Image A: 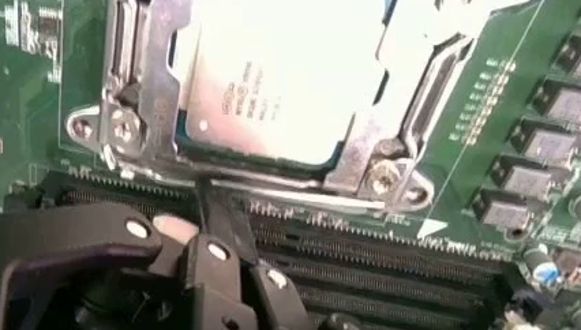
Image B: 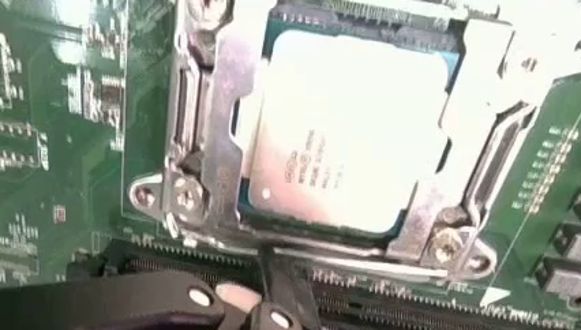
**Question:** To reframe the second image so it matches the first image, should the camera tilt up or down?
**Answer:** Down.

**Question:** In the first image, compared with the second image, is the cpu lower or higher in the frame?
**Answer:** Higher.

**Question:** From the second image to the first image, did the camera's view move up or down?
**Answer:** Down.

